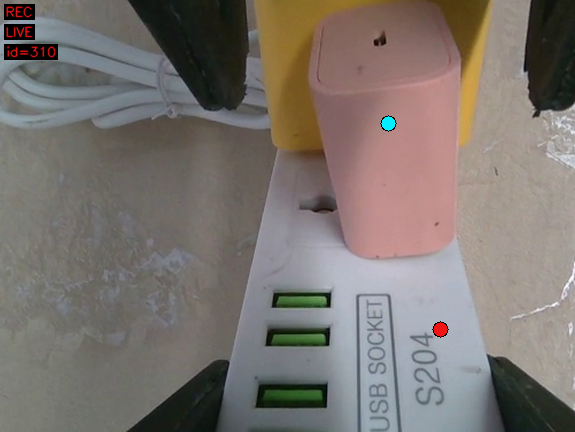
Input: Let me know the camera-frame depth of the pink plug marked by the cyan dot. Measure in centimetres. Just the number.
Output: 7.9
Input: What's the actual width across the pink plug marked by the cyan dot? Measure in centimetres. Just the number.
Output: 2.5
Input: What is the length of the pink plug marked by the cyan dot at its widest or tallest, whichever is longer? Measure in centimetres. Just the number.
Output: 5.7
